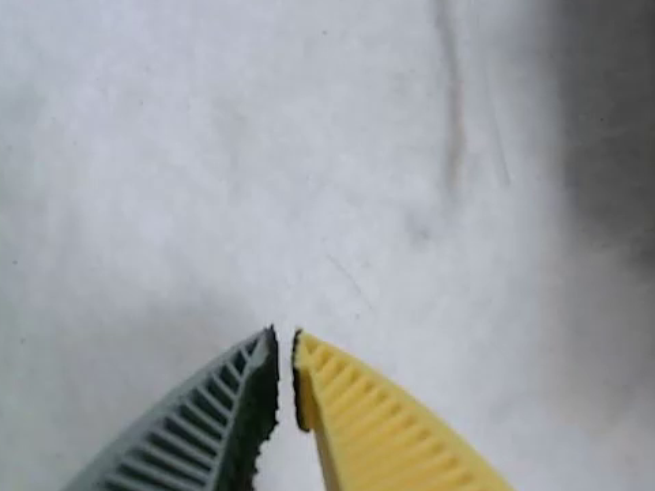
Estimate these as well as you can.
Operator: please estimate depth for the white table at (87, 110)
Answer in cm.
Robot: 17.4 cm
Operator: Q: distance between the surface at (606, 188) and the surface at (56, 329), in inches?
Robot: 5.9 in
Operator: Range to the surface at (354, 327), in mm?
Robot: 157 mm
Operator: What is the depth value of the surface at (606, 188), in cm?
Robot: 16.3 cm
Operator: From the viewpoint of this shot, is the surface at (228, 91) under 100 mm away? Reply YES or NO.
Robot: NO
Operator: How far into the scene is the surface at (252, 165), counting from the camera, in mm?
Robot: 169 mm
